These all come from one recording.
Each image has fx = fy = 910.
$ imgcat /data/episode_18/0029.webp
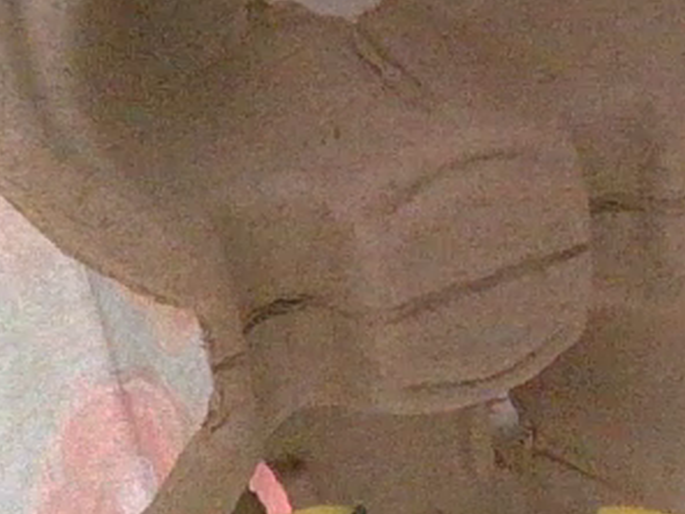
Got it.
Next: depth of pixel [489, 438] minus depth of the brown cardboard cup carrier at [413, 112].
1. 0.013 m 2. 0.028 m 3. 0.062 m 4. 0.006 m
3. 0.062 m
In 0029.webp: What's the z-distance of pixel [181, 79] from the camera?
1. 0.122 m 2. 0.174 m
1. 0.122 m
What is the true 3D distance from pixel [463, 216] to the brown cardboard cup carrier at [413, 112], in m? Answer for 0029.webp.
0.015 m
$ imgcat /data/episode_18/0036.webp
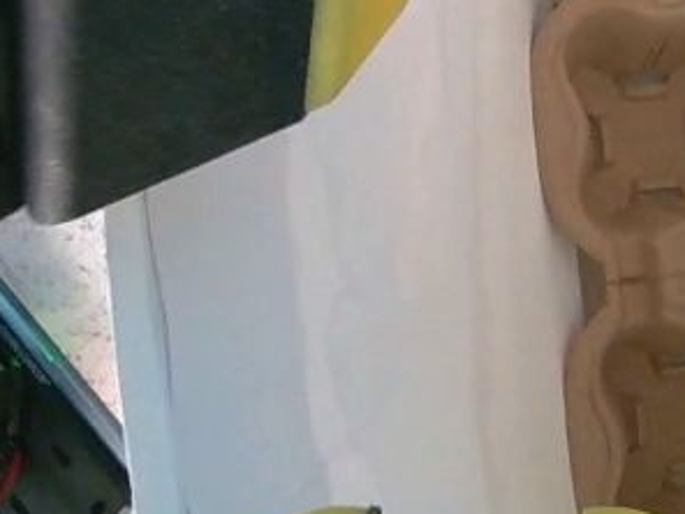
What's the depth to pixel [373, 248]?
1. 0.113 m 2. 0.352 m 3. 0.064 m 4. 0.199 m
4. 0.199 m
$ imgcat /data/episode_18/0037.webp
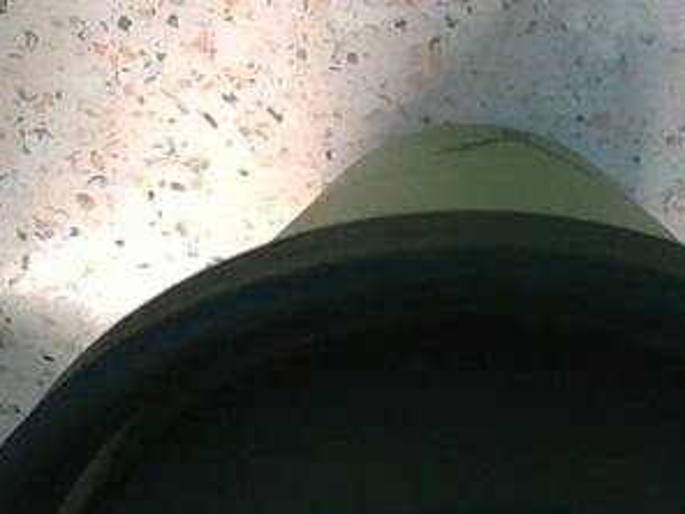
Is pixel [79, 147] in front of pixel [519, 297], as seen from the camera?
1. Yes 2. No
2. No
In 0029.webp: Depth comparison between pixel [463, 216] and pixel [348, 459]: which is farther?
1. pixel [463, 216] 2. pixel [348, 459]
2. pixel [348, 459]
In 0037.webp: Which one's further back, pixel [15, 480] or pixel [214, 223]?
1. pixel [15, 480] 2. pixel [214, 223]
2. pixel [214, 223]
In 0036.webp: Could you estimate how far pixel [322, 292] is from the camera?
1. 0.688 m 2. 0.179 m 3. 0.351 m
2. 0.179 m
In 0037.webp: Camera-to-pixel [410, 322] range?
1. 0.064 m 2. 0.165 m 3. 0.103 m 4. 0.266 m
1. 0.064 m
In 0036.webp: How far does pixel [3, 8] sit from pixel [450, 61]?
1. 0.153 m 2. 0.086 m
1. 0.153 m
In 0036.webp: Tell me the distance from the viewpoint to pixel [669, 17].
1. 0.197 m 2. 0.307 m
2. 0.307 m
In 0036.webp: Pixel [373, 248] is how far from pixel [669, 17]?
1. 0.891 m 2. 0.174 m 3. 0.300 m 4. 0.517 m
2. 0.174 m
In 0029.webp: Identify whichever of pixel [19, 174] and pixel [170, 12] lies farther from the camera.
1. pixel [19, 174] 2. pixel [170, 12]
2. pixel [170, 12]
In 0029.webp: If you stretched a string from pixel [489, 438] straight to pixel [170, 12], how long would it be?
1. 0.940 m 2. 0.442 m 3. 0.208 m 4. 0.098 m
4. 0.098 m
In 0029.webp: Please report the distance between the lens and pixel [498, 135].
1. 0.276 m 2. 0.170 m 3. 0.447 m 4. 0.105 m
4. 0.105 m
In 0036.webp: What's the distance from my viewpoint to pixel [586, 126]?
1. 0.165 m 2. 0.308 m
2. 0.308 m
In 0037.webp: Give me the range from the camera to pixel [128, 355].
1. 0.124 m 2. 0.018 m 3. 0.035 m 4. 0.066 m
4. 0.066 m
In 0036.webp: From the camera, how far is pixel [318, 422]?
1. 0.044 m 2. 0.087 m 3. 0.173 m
3. 0.173 m
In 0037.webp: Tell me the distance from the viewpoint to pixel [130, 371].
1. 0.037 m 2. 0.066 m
2. 0.066 m
